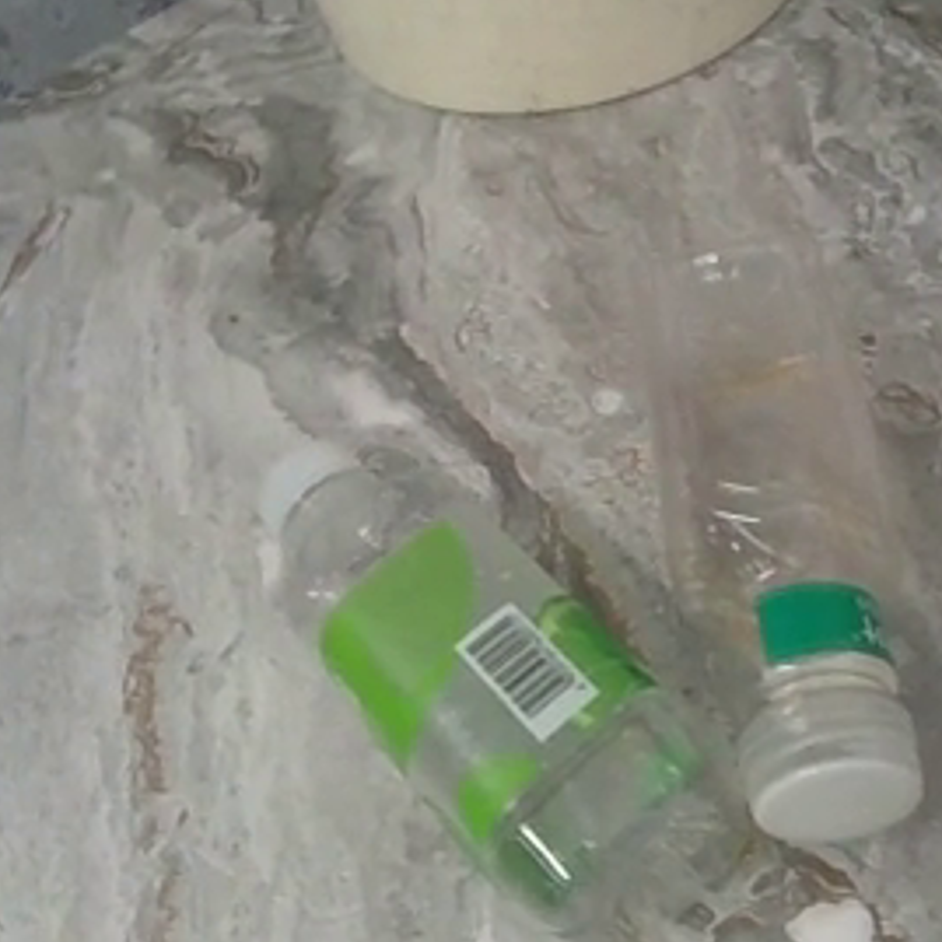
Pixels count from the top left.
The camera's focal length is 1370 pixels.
Find the true width of the bottle located at (488, 681).
5.5 centimeters
What is the direct line distance between the small white scrap located at (828, 929) and the bottle located at (488, 681)?
9.8 centimeters
Please report the distance between the lens and the small white scrap located at (828, 929).
31.5 centimeters
Compute the depth of the bottle located at (488, 681) in camera coordinates.
31.0 centimeters
